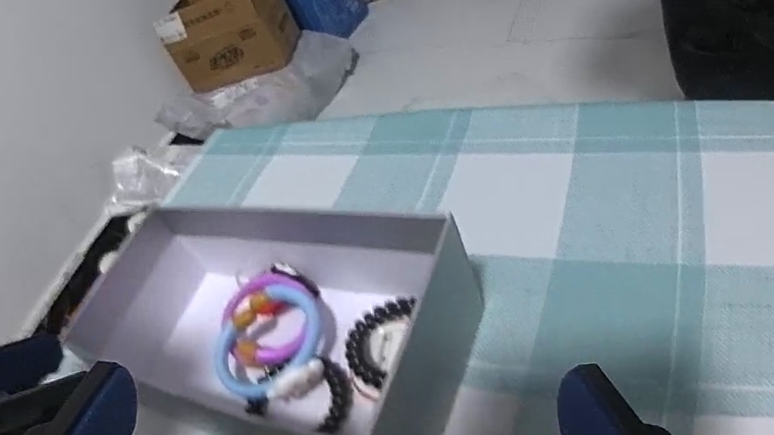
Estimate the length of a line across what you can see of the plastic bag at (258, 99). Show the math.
Physical size ≈ 44.6 cm
Opposite edges: (188, 135), (354, 52)
Size in the image = √((354 - 188)² + (135 - 52)²) = 186 px
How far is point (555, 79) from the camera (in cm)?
100.2
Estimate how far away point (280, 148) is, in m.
0.402
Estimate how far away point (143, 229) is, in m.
0.290
